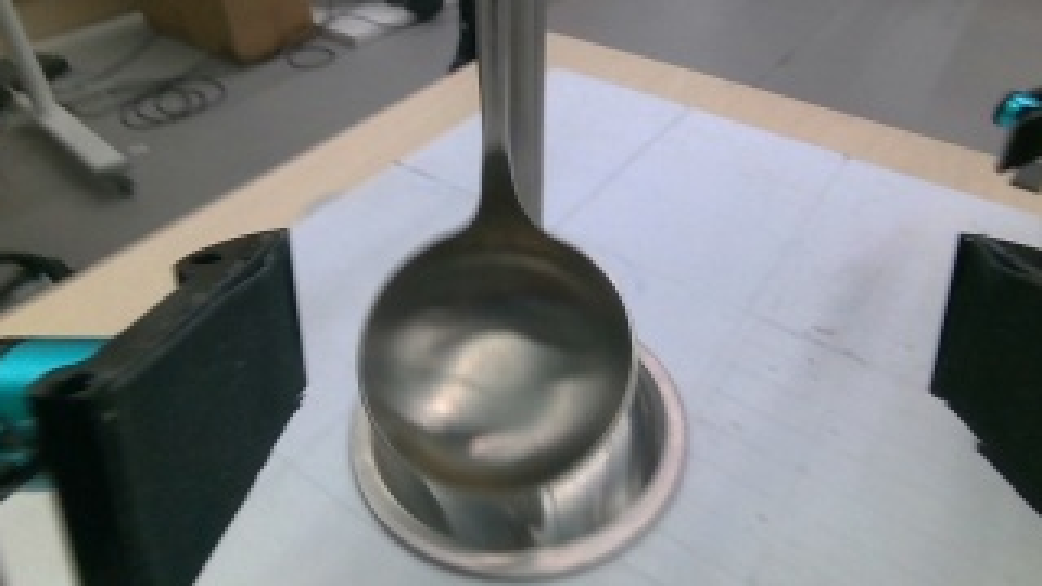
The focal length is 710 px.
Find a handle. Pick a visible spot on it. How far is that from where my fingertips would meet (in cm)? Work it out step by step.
Where the fingertips would meet: pixel (607, 274), depth ≈ 11.4 cm
Handle: pixel (503, 89), depth ≈ 21.1 cm
Forward = object depth - fingertip depth = 21.1 - 11.4 = 9.7 cm
Right of the fingertips ≈ -2.3 cm
Down from the fingertips ≈ -4.9 cm
Distance = √(forward² + right² + down²) = √(9.7² + (-2.3)² + (-4.9)²) = 11.1 cm
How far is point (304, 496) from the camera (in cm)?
28.6
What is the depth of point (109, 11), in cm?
224.6
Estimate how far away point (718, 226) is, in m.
0.436
